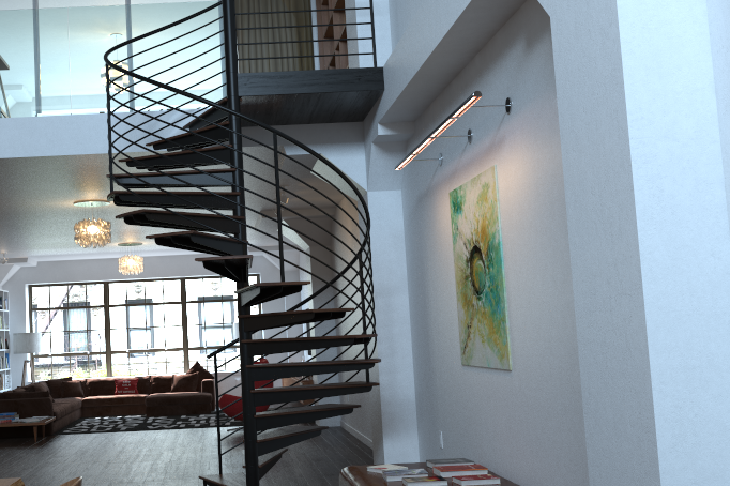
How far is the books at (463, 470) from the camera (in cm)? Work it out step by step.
Edges: (432, 472), (487, 469)
True span ≈ 33.0 cm
Span in the image = √((487 − 432)² + (472 − 469)²) = 55 px
Focal length ≈ 950 px
Distance from the camera = focal length × true span ÷ span in the image = 950 × 33.0 ÷ 55 = 570.0 cm
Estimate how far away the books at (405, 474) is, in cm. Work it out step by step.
Edges: (382, 477), (427, 471)
True span ≈ 26.7 cm
Span in the image = √((427 − 382)² + (477 − 471)²) = 45 px
Distance from the camera = focal length × true span ÷ span in the image = 950 × 26.7 ÷ 45 = 563.7 cm
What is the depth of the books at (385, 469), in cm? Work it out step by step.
Edges: (366, 470), (406, 466)
True span ≈ 24.9 cm
Span in the image = √((406 − 366)² + (470 − 466)²) = 40 px
Distance from the camera = focal length × true span ÷ span in the image = 950 × 24.9 ÷ 40 = 591.4 cm
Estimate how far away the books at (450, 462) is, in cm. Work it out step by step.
Edges: (425, 463), (471, 460)
True span ≈ 29.1 cm
Span in the image = √((471 − 425)² + (463 − 460)²) = 46 px
Distance from the camera = focal length × true span ÷ span in the image = 950 × 29.1 ÷ 46 = 601.0 cm
